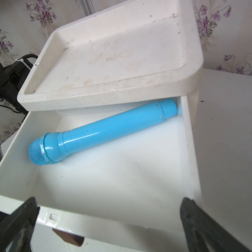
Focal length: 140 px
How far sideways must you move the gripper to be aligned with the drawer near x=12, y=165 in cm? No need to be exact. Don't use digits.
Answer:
Fourteen centimetres left
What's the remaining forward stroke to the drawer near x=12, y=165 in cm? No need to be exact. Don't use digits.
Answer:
Ten centimetres
